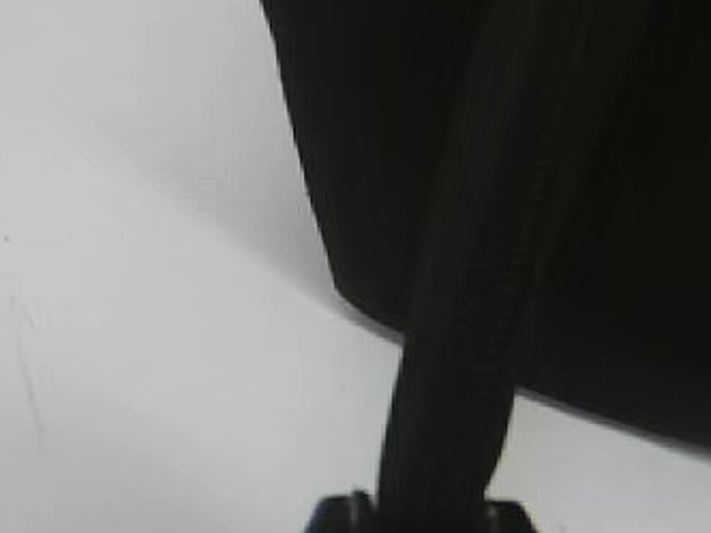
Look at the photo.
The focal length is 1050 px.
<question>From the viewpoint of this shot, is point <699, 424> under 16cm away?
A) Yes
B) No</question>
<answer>B</answer>
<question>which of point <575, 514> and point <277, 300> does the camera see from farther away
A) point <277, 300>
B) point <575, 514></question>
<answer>A</answer>
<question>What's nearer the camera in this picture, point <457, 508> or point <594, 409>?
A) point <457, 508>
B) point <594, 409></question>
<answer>A</answer>
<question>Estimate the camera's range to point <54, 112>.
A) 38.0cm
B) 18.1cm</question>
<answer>A</answer>
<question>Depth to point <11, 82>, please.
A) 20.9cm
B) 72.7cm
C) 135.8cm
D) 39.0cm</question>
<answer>D</answer>
